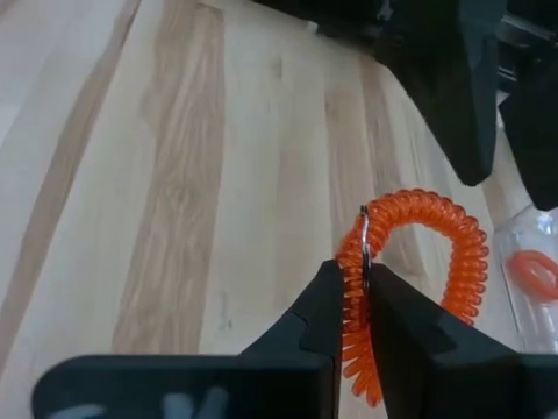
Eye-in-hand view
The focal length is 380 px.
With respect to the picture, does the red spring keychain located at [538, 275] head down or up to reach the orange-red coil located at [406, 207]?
up
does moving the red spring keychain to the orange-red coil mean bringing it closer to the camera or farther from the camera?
closer
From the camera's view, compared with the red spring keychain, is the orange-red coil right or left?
left
